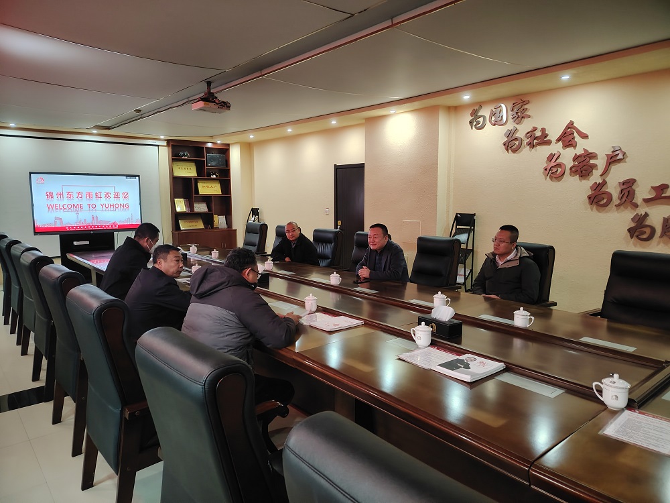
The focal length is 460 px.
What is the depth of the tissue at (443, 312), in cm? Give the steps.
Opposite edges: (431, 313), (454, 313)
Actual size ≈ 14.0 cm
Apparent size = 454 − 431 = 23 px
Distance = focal length × actual size / apparent size = 460 × 14.0 / 23 = 280.0 cm
